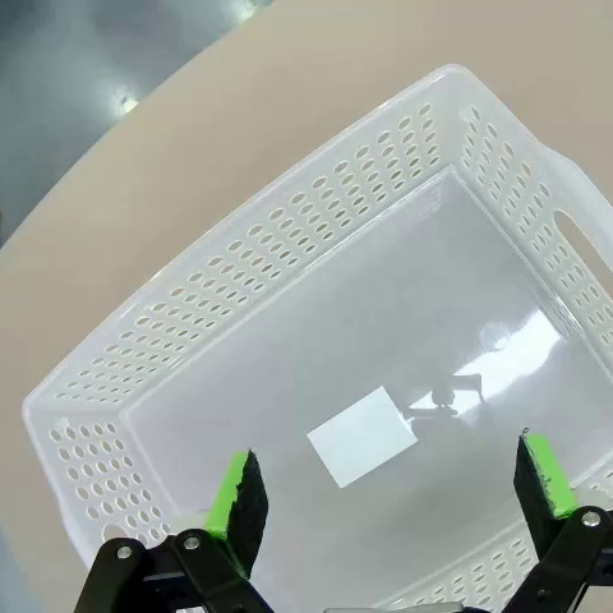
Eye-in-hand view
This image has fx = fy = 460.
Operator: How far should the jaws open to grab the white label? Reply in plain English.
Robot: For the white label, the width is 1.4in.
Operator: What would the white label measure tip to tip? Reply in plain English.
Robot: The estimated length of the white label is 2.0in.
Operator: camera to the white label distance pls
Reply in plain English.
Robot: The white label sits 9.6in from the camera.
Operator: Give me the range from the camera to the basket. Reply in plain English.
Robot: The basket has a depth from the camera of 8.7in.
